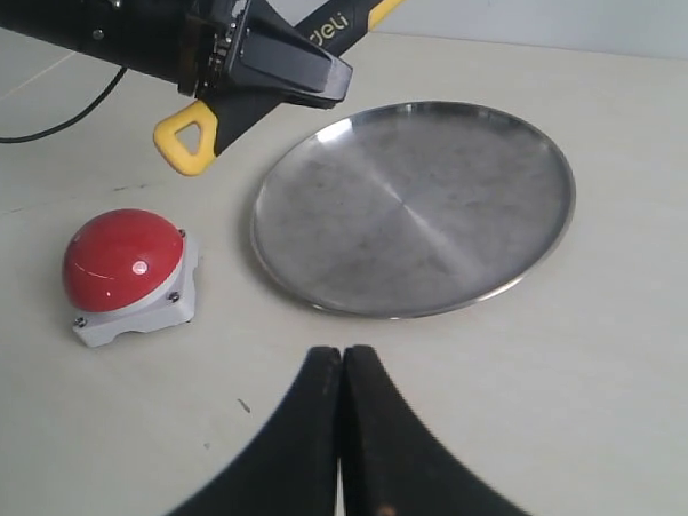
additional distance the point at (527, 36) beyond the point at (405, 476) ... 0.505m
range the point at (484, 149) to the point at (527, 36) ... 0.181m
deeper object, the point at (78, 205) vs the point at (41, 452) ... the point at (78, 205)
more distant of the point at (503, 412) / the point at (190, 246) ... the point at (190, 246)
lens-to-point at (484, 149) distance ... 0.480m
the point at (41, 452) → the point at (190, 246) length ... 0.166m
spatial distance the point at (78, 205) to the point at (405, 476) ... 0.559m
